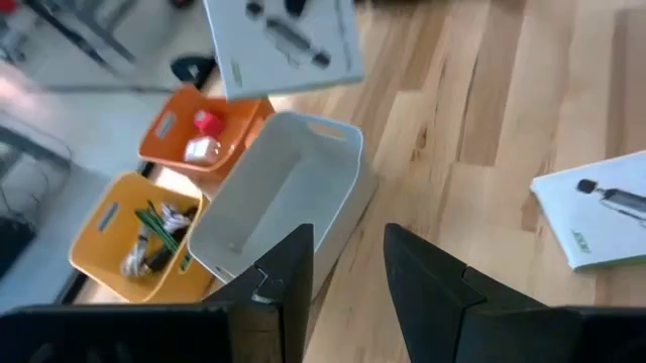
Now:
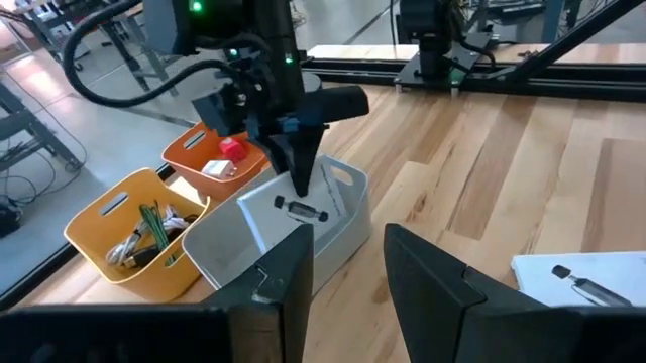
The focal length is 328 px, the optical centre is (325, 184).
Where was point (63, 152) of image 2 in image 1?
[44, 153]
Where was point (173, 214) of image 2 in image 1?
[171, 211]
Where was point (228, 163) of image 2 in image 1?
[210, 141]
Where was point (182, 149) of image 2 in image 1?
[156, 140]
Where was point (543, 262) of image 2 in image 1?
[566, 179]
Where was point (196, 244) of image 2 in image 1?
[204, 242]
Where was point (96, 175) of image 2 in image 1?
[88, 168]
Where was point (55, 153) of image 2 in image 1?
[36, 156]
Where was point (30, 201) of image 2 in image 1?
[35, 209]
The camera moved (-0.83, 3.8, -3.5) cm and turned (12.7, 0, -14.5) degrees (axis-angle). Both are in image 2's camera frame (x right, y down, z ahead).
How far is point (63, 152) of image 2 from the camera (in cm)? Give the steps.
Match in image 1: (44, 153)
Lens distortion: small
Without the rotation = (44, 153) rotated by (-12.7, 0, 14.5) degrees = (57, 157)
Parallax in x = 57 − 63 = -6 px, too small to triangulate
Estimated depth ≈ 255.8 cm
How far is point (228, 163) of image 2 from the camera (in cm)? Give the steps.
Match in image 1: (210, 141)
Lens distortion: small
Without the rotation = (210, 141) rotated by (-12.7, 0, 14.5) degrees = (217, 186)
Parallax in y = 186 − 163 = 23 px
Pixels from centre = 186 − 184 = 2 px
Depth = (focal length × move down − pixels from centre × move ahead) ÷ parallax = (328 × 3.8 − 2 × (-3.5)) ÷ 23 = (1246.4 − (-7)) ÷ 23 = 1253.4 ÷ 23 = 54.5 cm
